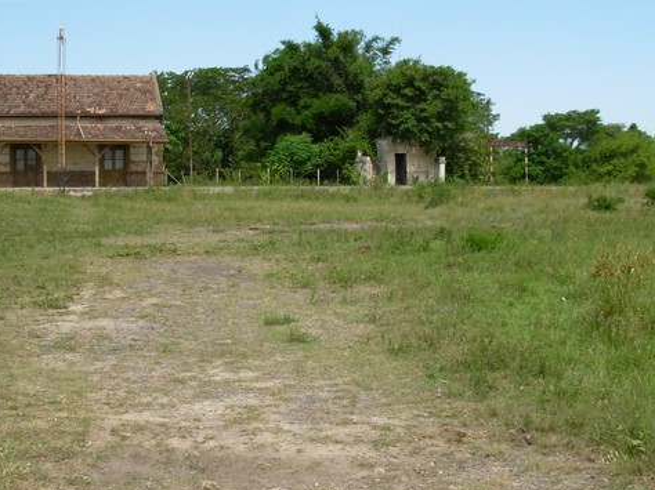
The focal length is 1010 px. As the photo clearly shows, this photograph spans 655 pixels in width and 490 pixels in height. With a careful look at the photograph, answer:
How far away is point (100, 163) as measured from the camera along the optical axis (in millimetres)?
44061

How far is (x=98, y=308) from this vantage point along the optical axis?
35.1ft

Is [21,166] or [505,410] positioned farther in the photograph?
[21,166]

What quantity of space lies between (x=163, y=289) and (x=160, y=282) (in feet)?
1.79

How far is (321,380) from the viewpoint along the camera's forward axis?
768cm

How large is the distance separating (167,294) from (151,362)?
3457mm

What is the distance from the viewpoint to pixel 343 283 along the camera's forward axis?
1229 cm

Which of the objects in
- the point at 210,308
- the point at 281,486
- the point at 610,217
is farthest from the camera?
the point at 610,217

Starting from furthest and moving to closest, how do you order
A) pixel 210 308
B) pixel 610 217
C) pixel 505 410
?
pixel 610 217 → pixel 210 308 → pixel 505 410

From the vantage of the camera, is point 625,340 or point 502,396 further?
point 625,340

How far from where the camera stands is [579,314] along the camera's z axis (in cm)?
967

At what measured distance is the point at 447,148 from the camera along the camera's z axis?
4840cm

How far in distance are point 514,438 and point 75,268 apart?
8548mm

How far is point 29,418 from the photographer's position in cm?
645

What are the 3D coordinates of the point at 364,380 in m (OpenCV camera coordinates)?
(0.28, 1.03, 7.64)

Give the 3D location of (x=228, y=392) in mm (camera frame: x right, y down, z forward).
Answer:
(-717, 1073, 7281)

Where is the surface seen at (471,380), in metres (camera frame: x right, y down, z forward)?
(1.07, 1.00, 7.46)

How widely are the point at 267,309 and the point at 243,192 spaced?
2191 cm

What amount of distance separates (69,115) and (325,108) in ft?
43.5

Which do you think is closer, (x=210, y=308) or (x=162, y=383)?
(x=162, y=383)

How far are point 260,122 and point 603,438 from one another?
162 feet

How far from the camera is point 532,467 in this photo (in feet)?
18.4

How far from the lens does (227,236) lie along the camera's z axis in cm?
1862
